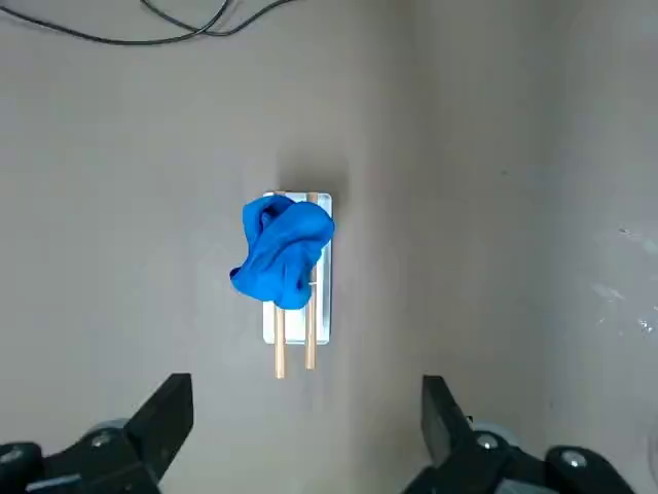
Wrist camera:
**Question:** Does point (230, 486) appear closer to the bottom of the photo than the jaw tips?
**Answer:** Yes.

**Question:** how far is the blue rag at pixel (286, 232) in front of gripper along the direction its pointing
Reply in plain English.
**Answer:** Along where the gripper points, the separation between its tips and the blue rag at pixel (286, 232) is 31.0cm.

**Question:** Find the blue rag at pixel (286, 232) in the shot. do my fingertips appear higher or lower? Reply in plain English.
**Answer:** The fingertips are lower in the shot.

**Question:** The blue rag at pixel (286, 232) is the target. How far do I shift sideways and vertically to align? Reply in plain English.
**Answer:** You point straight at the blue rag at pixel (286, 232) after moving 4.8cm left and 3.5cm up.

